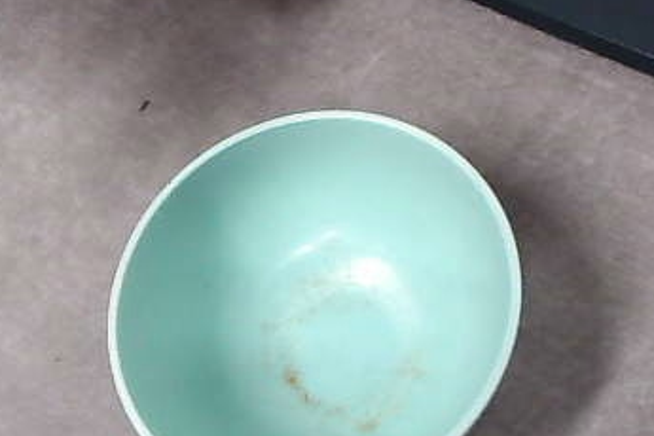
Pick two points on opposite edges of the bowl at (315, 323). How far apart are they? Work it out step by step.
Actual span ≈ 12.0 cm
Edge pixels: (110, 311), (518, 311)
Span in the image = 518 - 110 = 408 px
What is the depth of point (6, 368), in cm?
33.8
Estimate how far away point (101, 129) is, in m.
0.36
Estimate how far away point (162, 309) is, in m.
0.28
